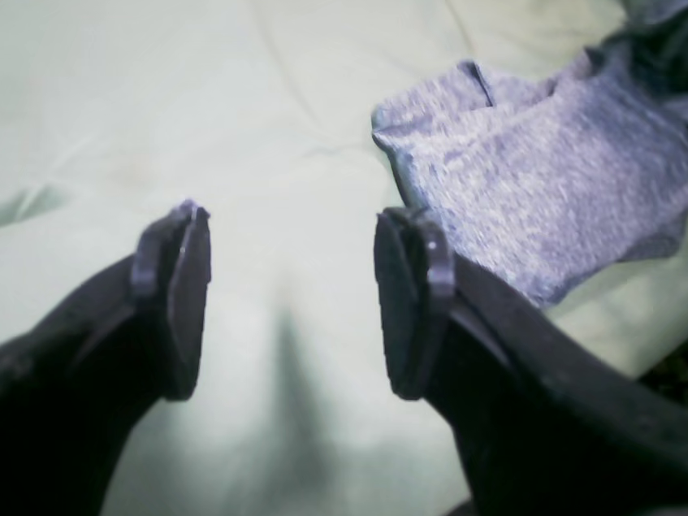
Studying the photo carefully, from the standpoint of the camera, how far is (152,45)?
268mm

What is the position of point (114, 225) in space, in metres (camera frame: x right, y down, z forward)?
(-0.119, -0.017, 0.219)

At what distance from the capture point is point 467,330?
0.242 feet

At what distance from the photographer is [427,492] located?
0.224 meters

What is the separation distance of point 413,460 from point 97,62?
285 mm

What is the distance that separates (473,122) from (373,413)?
0.216 metres

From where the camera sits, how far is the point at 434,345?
0.080m

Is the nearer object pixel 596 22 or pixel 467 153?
pixel 467 153

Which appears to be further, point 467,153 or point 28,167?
point 467,153

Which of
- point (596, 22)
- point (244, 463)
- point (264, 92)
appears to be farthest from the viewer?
point (596, 22)

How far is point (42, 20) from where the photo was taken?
24.7 centimetres

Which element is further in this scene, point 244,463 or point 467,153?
point 467,153

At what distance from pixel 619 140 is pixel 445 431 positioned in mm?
259

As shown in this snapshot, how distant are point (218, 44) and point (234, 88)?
36 millimetres

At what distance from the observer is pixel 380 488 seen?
0.714 ft

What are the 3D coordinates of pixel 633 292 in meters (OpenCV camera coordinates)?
(0.203, 0.025, 0.332)

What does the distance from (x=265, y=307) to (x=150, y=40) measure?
7.29 inches

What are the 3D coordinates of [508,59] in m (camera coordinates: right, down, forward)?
(0.133, -0.162, 0.380)

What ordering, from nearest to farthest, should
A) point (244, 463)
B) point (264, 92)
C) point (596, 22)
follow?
point (244, 463) → point (264, 92) → point (596, 22)

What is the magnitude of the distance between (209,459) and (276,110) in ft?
0.676

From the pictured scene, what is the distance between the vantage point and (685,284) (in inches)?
14.00

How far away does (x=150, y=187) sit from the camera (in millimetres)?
233

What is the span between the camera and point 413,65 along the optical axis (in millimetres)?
339
